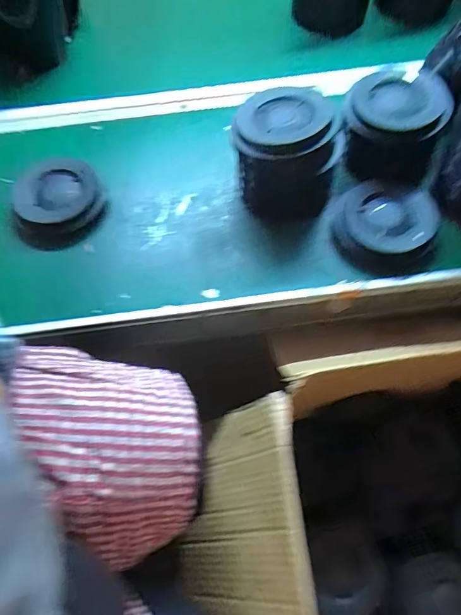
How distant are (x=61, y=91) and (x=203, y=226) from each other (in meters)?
0.564

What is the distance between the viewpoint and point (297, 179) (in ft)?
1.650

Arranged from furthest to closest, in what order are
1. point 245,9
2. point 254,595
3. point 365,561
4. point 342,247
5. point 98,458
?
1. point 245,9
2. point 365,561
3. point 342,247
4. point 254,595
5. point 98,458

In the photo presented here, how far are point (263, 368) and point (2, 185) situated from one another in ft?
1.510

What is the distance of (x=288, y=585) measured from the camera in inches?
15.20

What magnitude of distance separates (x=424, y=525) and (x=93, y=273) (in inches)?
21.91

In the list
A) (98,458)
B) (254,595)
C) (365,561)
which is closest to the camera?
(98,458)

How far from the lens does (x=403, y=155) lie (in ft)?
1.695

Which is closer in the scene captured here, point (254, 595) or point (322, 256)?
point (254, 595)

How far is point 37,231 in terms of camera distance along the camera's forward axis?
1.666 feet

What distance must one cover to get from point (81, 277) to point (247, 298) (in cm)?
20.2

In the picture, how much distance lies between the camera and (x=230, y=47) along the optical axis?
3.939ft

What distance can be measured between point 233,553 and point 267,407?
0.165 meters

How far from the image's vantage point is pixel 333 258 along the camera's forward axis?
493mm

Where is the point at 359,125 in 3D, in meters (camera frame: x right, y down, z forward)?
(0.159, -0.225, 0.505)

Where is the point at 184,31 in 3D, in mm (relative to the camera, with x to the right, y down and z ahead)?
(-126, -745, 1106)

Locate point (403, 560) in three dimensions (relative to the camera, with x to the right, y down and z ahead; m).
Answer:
(0.236, 0.345, 0.558)

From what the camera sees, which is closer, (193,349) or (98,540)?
(98,540)

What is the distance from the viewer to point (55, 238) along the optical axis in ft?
1.665

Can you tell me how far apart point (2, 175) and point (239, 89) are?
0.366 metres

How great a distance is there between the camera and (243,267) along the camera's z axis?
1.637 feet

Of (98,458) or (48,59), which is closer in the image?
(98,458)

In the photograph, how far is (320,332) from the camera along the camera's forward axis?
24.85 inches
